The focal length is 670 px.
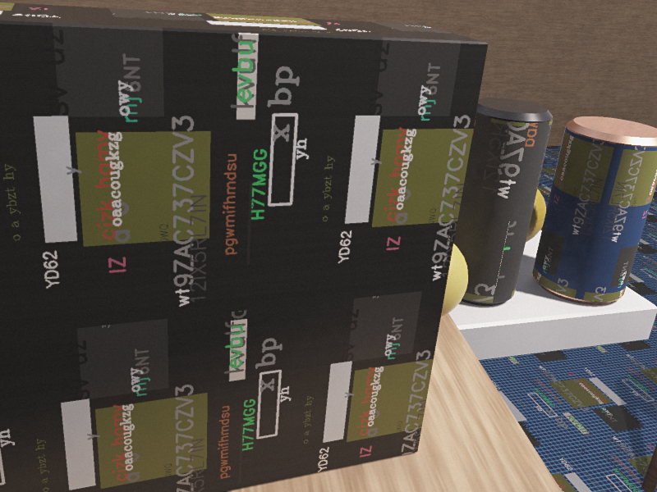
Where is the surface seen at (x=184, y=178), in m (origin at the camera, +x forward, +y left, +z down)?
(0.221, 0.048, -0.022)

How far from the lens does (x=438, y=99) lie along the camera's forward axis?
0.795 feet

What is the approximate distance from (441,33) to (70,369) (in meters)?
0.185

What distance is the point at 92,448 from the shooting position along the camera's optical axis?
0.822 ft

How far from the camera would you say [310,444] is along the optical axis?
289mm

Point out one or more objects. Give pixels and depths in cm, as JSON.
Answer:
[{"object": "can", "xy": [596, 209], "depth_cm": 44.3}]

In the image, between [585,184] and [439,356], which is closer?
[439,356]

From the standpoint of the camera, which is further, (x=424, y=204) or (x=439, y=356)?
(x=439, y=356)

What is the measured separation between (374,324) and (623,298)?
0.957 feet

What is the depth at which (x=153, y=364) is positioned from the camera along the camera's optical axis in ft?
0.805

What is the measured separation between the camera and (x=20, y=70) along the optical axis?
0.190 m

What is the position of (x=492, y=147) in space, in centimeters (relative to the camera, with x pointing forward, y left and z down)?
(41.3, -10.2, -6.1)

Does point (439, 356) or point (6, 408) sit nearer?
point (6, 408)

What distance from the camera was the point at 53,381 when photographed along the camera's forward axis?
0.234 meters

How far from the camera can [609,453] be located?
1.669m

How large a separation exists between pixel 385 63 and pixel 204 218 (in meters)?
0.082

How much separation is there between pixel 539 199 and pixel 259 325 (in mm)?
349

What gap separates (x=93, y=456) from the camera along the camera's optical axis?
0.827ft
